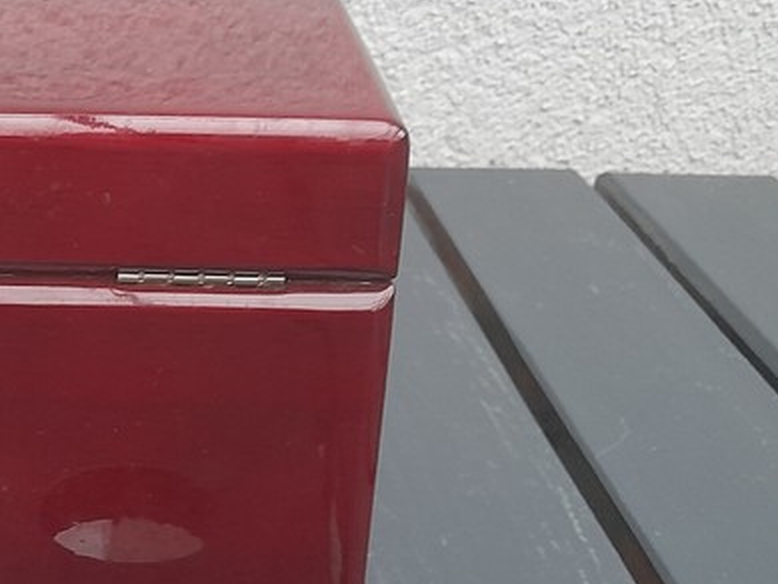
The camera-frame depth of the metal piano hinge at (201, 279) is 55 cm.
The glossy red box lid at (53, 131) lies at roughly 53 cm from the camera.
